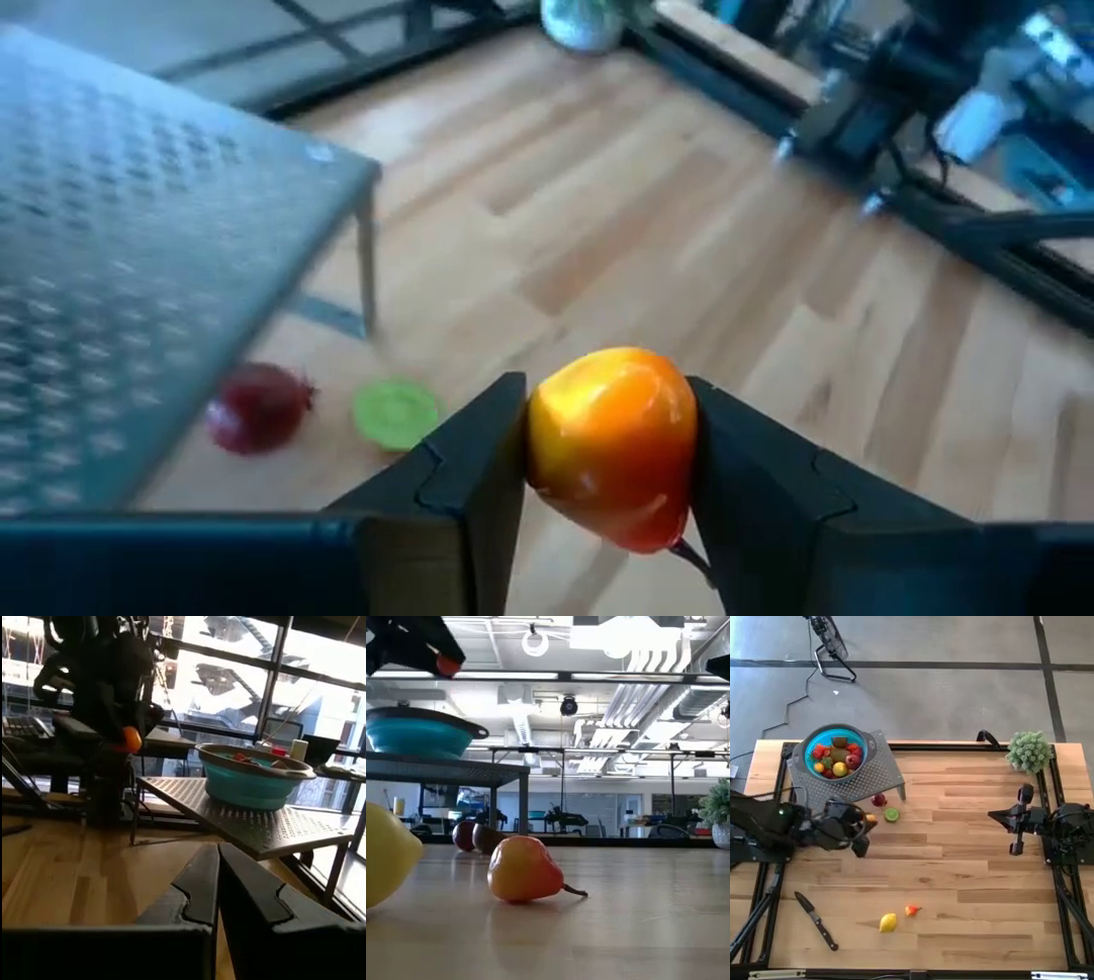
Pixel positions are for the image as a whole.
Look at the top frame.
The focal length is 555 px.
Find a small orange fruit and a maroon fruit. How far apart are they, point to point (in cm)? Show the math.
Small orange fruit: at (611, 440), depth ~ 8.1 cm
Maroon fruit: at (256, 411), depth ~ 27.3 cm
Gap in the image plane ~ 15.8 cm
Depth gap = 27.3 - 8.1 = 19.2 cm
Straight-line distance = sqrt(gap in the image plane**2 + depth gap**2) = sqrt(15.8**2 + 19.2**2) = 24.9 cm
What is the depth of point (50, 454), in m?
0.15
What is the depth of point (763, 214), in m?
0.52
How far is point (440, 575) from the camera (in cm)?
5.1
